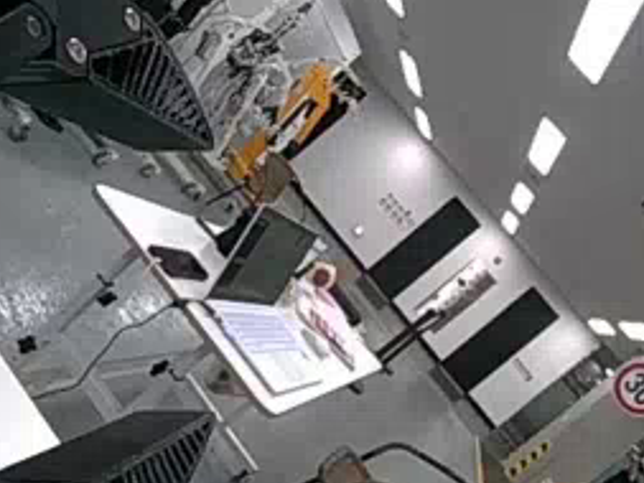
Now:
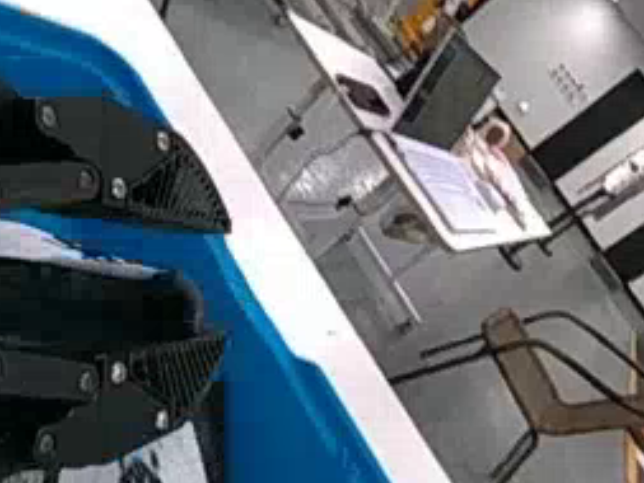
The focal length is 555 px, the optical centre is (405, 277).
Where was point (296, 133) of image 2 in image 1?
[107, 299]
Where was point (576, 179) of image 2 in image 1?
[412, 296]
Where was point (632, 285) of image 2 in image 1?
[472, 392]
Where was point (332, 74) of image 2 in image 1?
[143, 246]
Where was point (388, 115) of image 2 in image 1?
[205, 280]
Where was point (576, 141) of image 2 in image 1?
[407, 261]
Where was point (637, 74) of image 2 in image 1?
[455, 201]
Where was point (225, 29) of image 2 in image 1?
[34, 171]
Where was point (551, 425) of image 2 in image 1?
out of view
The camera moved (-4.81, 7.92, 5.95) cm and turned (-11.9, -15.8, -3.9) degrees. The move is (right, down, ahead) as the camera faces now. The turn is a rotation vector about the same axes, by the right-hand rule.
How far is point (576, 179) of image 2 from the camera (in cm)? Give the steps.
In image 1: (412, 296)
Lens distortion: small
Without the rotation = (412, 296) rotated by (11.9, 15.8, 3.9) degrees = (574, 183)
Shift in y = 183 − 179 = 4 px, too small to triangulate
Estimated depth ≈ 894.4 cm
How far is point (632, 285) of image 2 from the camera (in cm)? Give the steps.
In image 1: (472, 392)
Lens distortion: small
Without the rotation = (472, 392) rotated by (11.9, 15.8, 3.9) degrees = (629, 288)
Shift in x = 629 − 632 = -3 px, too small to triangulate
Estimated depth ≈ 927.4 cm
